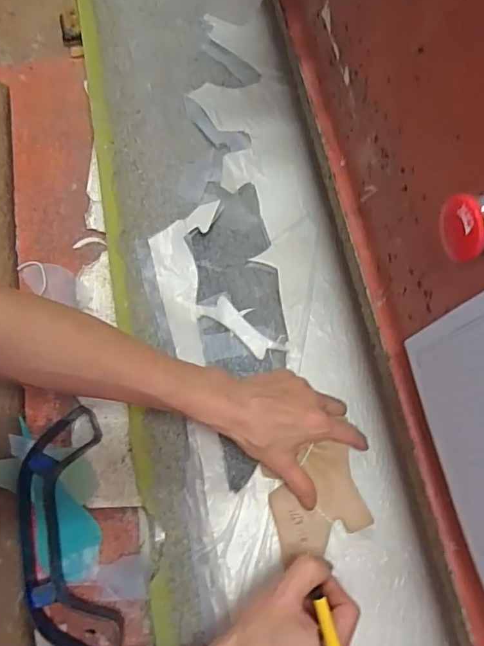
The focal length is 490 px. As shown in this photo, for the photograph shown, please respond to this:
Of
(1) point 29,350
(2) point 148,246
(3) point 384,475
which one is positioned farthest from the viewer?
(2) point 148,246

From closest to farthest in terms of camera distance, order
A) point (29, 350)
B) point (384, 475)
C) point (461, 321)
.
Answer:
1. point (461, 321)
2. point (29, 350)
3. point (384, 475)

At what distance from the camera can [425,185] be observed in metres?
0.350

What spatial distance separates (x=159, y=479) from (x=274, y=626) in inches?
6.64

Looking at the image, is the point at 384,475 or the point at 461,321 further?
the point at 384,475

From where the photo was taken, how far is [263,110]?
62.6cm

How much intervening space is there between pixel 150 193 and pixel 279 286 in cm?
19.7

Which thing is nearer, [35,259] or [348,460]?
[348,460]

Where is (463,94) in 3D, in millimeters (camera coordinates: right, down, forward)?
(132, -136, 296)

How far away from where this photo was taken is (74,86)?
666 mm

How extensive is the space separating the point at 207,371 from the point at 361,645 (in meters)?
0.289

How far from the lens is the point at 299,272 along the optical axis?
560 millimetres

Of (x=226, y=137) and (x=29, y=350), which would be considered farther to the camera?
(x=226, y=137)

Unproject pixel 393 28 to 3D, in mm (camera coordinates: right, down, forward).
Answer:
(111, -217, 363)

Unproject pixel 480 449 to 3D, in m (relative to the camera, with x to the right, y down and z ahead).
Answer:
(0.153, 0.082, 0.320)

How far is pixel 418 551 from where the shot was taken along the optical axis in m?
0.486

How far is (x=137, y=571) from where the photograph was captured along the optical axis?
1.578 feet

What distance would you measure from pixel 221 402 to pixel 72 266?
26.8 centimetres

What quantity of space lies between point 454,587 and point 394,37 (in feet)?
1.379

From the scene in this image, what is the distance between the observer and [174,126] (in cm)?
61.7

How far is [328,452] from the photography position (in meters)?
0.493

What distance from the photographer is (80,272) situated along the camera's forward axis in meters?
0.564

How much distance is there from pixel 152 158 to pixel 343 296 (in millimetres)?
289
